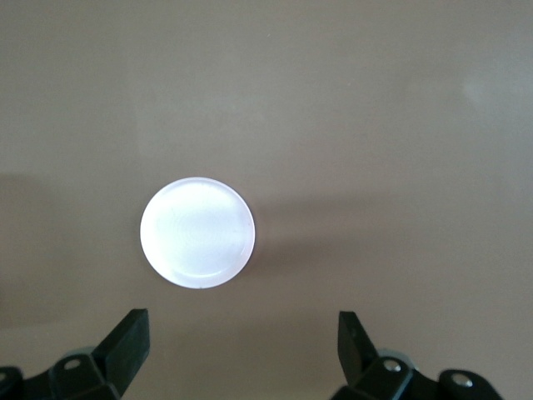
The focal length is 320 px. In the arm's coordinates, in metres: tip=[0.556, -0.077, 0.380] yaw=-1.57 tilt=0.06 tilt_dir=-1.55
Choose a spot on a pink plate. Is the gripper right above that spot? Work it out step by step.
Pink plate: pixel (198, 232)
Where the gripper would land: (247, 212)
Error right in the picture: about -0.082 m
Error up in the picture: about -0.035 m
Picture right, in the arm's axes = (cos(yaw), sin(yaw)) = (cos(-1.57), sin(-1.57)) = (0.001, -1.000)
Picture up, in the arm's axes = (-sin(yaw), cos(yaw)) = (1.000, 0.001)
Move = error right * picture right + error up * picture up = -0.082 * (0.001, -1.000) + (-0.035) * (1.000, 0.001) = (-0.035, 0.082) m
Target = tip + move = (0.556, -0.077) + (-0.035, 0.082) = (0.521, 0.005) m
Distance to move = sqrt((-0.035)^2 + 0.082^2) = 0.089 m
Lined up (within 0.02 m)? 0.089 >= 0.02, so no
